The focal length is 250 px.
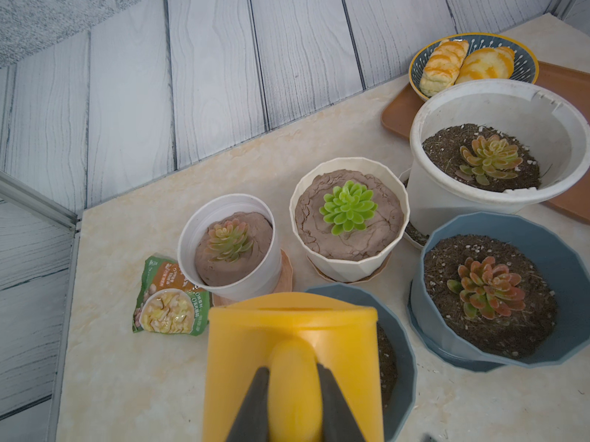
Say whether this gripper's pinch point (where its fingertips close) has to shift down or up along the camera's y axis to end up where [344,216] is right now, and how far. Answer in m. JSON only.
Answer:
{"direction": "up", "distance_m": 0.059}

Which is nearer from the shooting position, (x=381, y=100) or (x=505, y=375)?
(x=505, y=375)

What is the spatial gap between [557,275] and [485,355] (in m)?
0.116

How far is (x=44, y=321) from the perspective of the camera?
17.54 inches

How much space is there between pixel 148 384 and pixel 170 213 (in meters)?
0.286

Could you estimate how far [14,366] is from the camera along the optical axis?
37.9 cm

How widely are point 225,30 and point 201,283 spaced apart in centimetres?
39.3

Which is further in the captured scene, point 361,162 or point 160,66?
point 160,66

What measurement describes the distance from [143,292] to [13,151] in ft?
1.129

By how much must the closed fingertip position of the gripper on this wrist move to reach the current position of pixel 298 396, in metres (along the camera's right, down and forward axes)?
(0.004, -0.014, -0.033)

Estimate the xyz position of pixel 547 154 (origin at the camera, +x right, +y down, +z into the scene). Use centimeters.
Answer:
(28.6, -7.0, 29.6)

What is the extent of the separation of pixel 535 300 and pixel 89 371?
60.7 centimetres

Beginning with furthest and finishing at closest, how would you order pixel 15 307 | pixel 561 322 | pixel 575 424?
pixel 15 307 > pixel 575 424 > pixel 561 322

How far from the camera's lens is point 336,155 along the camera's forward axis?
0.491m

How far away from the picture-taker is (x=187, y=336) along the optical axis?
37.7 centimetres

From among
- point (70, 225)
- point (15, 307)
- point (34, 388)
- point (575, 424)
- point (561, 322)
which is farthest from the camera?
point (70, 225)

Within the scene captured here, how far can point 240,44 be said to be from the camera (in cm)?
44.5

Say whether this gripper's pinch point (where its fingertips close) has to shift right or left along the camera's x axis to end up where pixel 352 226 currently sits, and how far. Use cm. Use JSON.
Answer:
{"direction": "right", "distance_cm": 6.9}

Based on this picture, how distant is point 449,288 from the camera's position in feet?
0.871

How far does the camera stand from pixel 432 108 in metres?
0.320

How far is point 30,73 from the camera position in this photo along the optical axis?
38.7cm

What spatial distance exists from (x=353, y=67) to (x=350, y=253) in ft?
1.374

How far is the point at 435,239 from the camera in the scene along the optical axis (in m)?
0.270

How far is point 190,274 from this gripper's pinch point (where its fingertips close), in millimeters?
239

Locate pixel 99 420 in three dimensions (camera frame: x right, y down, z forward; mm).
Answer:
(-292, 277, 342)

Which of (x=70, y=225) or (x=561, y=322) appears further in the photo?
(x=70, y=225)

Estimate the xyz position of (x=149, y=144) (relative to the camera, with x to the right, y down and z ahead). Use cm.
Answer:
(-30.3, -14.8, 51.1)
